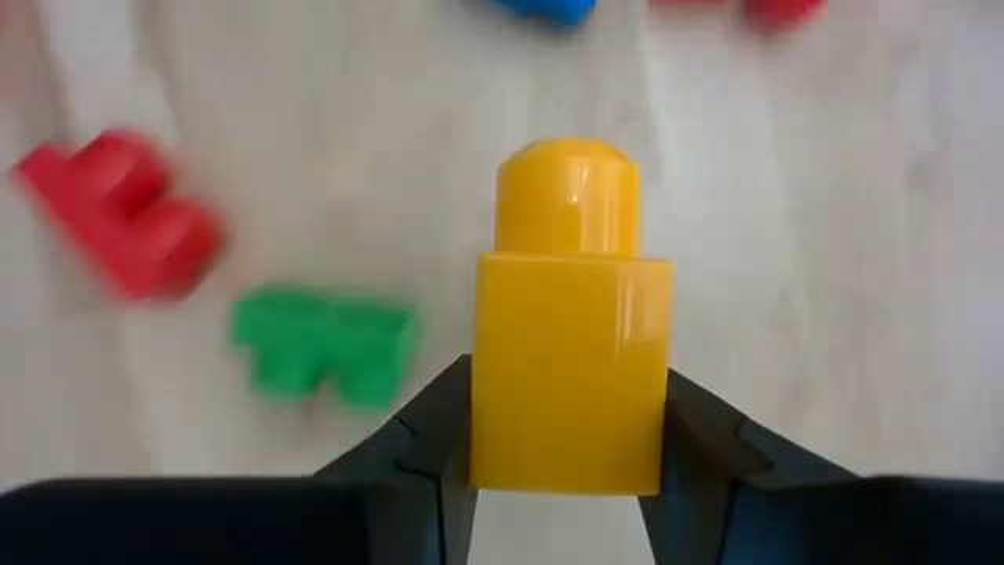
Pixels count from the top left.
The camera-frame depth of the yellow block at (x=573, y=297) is 0.080m.
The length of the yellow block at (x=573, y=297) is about 0.058m.
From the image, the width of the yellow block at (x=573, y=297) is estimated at 0.030m.
